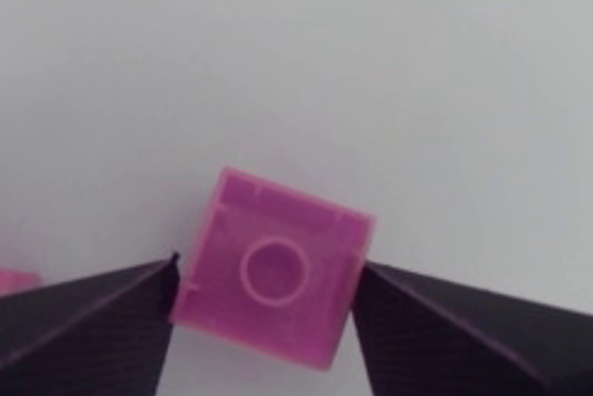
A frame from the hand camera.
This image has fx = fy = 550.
Operator: Estimate the magenta brick at (270, 285)'s real width, not how big it looks in the image.
(1) 3.7 cm (2) 14.7 cm (3) 29.6 cm (4) 7.3 cm
Robot: 1
